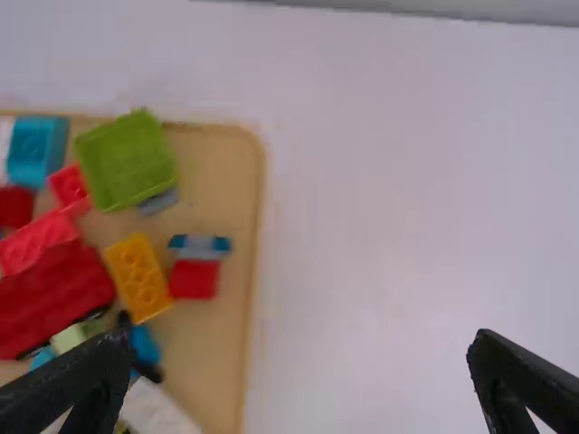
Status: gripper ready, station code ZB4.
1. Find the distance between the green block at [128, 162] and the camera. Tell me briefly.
I'd estimate 286 millimeters.
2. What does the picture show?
A tan tray of colourful toy bricks sits on a pale surface, with dark gripper fingers at the bottom edge.
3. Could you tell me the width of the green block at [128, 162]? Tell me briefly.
65 millimeters
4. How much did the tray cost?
Can't tell from the photo.
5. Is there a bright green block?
Yes, there is a bright green block in the tray.
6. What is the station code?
The station code is ZB4.
